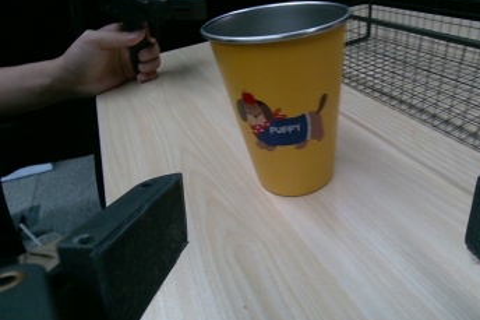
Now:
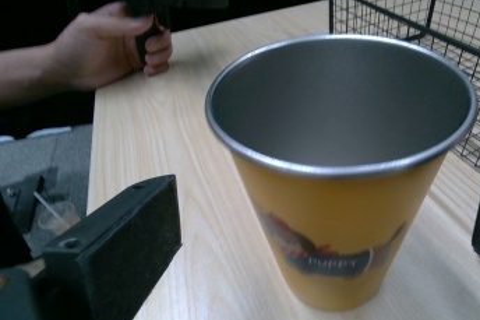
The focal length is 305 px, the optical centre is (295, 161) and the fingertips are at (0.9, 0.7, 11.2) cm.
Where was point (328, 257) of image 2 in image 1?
[281, 122]
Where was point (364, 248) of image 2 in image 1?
[302, 112]
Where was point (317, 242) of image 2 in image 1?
[272, 107]
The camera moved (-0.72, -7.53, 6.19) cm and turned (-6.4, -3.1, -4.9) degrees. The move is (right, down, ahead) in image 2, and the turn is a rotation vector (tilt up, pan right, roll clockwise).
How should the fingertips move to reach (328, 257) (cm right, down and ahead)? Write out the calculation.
Same point in image 1: (281, 122)
Lens distortion: small
Corrected for the turn = (281, 122) rotated by (6.4, 3.1, 4.9) degrees = (302, 86)
Parallax in y = 86 - 257 = -171 px
Pixels from centre = 86 - 161 = -75 px
Depth = (focal length * move down - pixels from centre * move ahead) / parallax = (305 * (-7.53) - (-75) * 6.19) / (-171) = (-2296.65 - (-464.25)) / (-171) = -1832.4 / (-171) = 10.7 cm
Right of the camera = (x - centre x) * depth / focal length = (328 - 295) * 10.7 / 305 = 1.2 cm
Down from the camera = (y - centre y) * depth / focal length = (257 - 161) * 10.7 / 305 = 3.4 cm
Offset = (right, down, depth) - fingertips = (1.2, 3.4, 10.7) - (0.9, 0.7, 11.2) = (0.3, 2.7, -0.5) cm
Would the fingertips close on that exact spot? no
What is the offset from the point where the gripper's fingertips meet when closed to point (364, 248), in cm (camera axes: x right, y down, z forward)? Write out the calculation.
Same point in image 1: (302, 112)
Lens distortion: small
Corrected for the turn = (302, 112) rotated by (6.4, 3.1, 4.9) degrees = (325, 78)
Parallax in y = 78 - 248 = -170 px
Pixels from centre = 78 - 161 = -83 px
Depth = (focal length * move down - pixels from centre * move ahead) / parallax = (305 * (-7.53) - (-83) * 6.19) / (-170) = (-2296.65 - (-513.77)) / (-170) = -1782.88 / (-170) = 10.5 cm
Right of the camera = (x - centre x) * depth / focal length = (364 - 295) * 10.5 / 305 = 2.4 cm
Down from the camera = (y - centre y) * depth / focal length = (248 - 161) * 10.5 / 305 = 3.0 cm
Offset = (right, down, depth) - fingertips = (2.4, 3.0, 10.5) - (0.9, 0.7, 11.2) = (1.5, 2.3, -0.7) cm
Would the fingertips close on that exact spot? no
